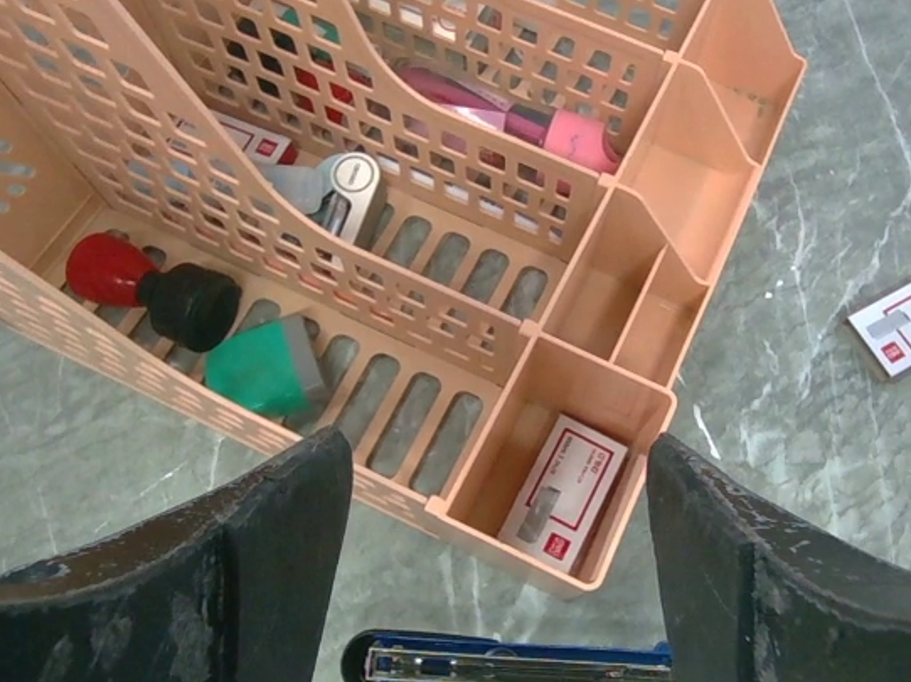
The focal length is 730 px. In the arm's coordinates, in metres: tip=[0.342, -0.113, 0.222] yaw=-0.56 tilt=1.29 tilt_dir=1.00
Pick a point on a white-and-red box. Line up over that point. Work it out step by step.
White-and-red box: at (564, 494)
Going straight down, the gripper lands at: (492, 546)
Error right in the picture: about 0.034 m
Error up in the picture: about 0.034 m
Picture right, in the arm's axes = (cos(yaw), sin(yaw)) = (cos(-0.56), sin(-0.56)) = (0.847, -0.531)
Picture up, in the arm's axes = (-sin(yaw), cos(yaw)) = (0.531, 0.847)
Move = error right * picture right + error up * picture up = 0.034 * (0.847, -0.531) + 0.034 * (0.531, 0.847) = (0.047, 0.011) m
New position = tip + move = (0.342, -0.113) + (0.047, 0.011) = (0.389, -0.102) m
Length of the move = sqrt(0.047^2 + 0.011^2) = 0.048 m
Lined up already (within 0.02 m)? 0.048 >= 0.02, so no
